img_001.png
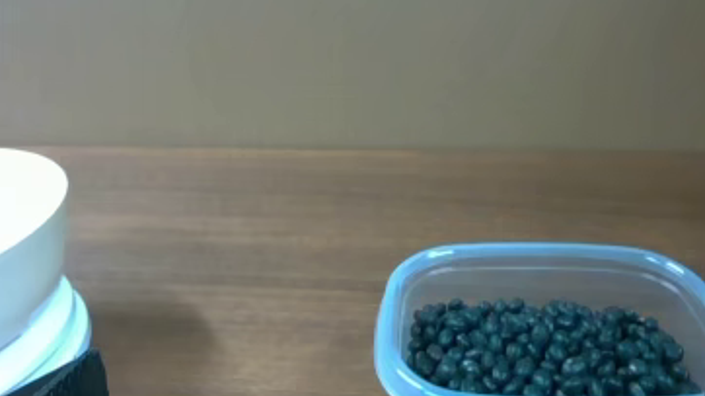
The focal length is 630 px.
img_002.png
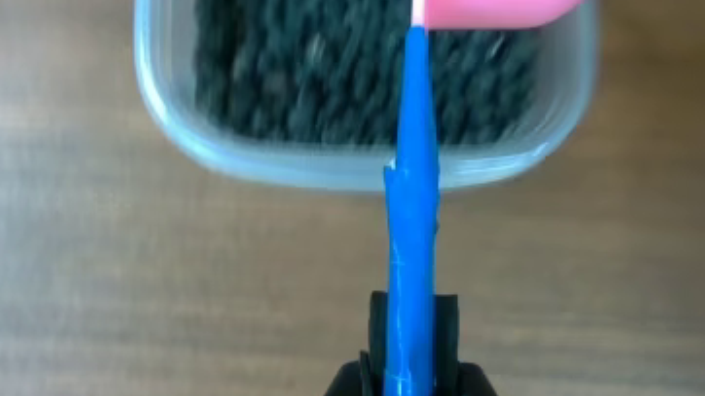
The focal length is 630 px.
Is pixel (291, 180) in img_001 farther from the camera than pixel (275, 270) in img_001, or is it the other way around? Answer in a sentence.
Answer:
Looking at pixel (291, 180) in img_001 and pixel (275, 270) in img_001, the one further back is pixel (291, 180) in img_001.
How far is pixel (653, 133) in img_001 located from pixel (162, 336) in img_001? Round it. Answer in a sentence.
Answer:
The vector from pixel (653, 133) in img_001 to pixel (162, 336) in img_001 has a length of 0.48 meters.
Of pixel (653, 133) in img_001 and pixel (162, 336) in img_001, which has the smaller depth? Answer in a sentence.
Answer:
Of pixel (653, 133) in img_001 and pixel (162, 336) in img_001, the shallower in depth is pixel (162, 336) in img_001.
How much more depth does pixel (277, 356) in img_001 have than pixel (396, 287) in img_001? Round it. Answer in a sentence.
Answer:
The extra depth of pixel (277, 356) in img_001 over pixel (396, 287) in img_001 is 0.07 meters.
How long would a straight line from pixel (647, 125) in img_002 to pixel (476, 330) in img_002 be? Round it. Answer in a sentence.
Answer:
Going straight from pixel (647, 125) in img_002 to pixel (476, 330) in img_002 covers 0.13 meters.
